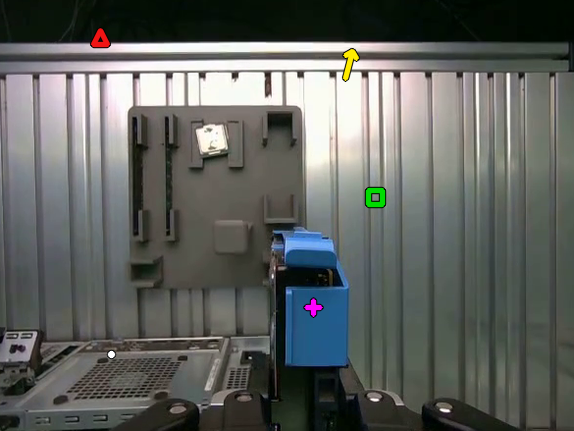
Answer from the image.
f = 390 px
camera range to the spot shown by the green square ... 47.6 cm
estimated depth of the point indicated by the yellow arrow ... 47.3 cm
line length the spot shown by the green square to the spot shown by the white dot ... 34.6 cm
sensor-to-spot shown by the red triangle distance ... 125.1 cm
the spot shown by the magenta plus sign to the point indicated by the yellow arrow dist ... 42.6 cm
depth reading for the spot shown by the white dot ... 40.3 cm
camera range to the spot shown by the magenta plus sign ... 12.0 cm
